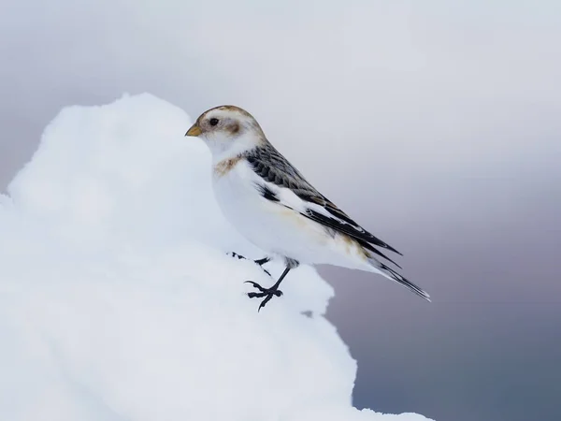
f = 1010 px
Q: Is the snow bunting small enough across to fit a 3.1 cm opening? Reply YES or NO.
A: NO
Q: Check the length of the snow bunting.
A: It measures roughly 16.0 cm.
